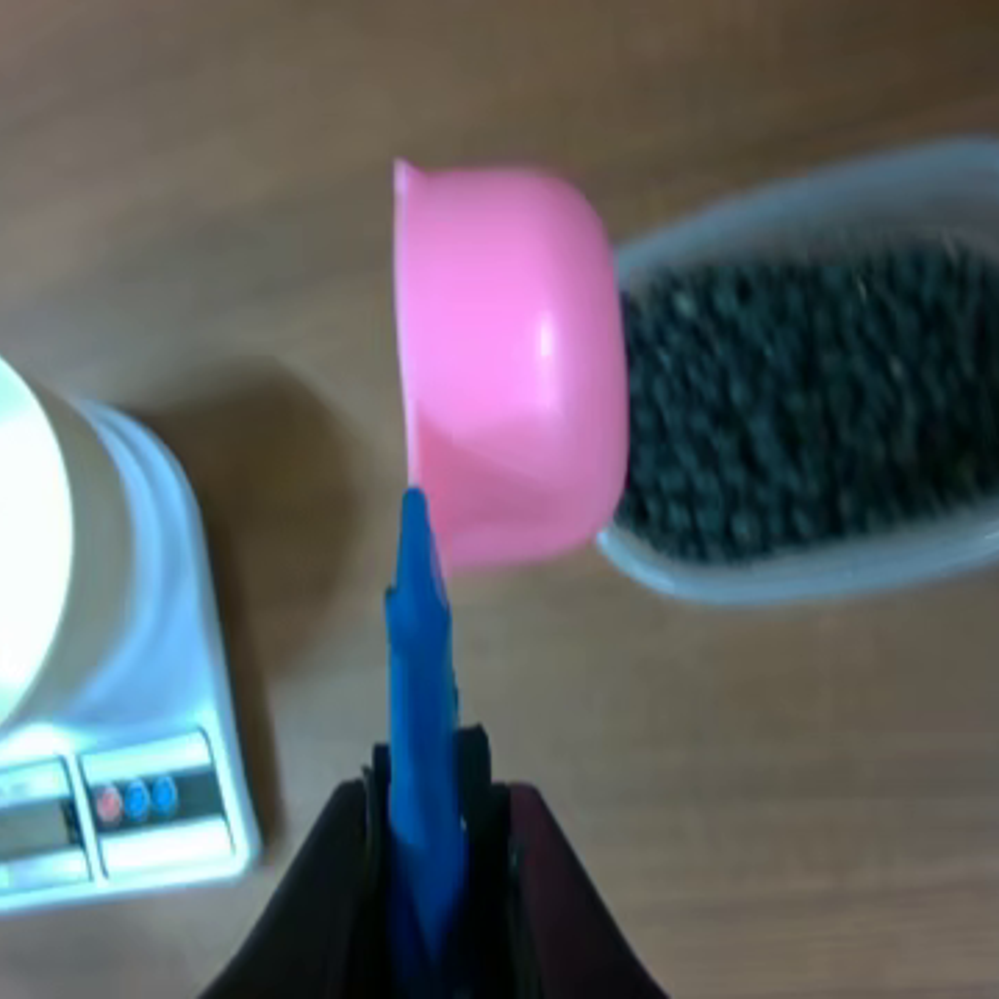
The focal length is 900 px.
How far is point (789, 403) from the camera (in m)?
0.281
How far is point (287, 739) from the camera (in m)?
0.383
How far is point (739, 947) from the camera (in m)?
0.318
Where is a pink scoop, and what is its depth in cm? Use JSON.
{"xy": [511, 337], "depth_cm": 12.2}
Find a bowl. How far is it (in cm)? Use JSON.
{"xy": [980, 192], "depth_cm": 26.2}
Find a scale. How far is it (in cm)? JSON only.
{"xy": [98, 803], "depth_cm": 38.6}
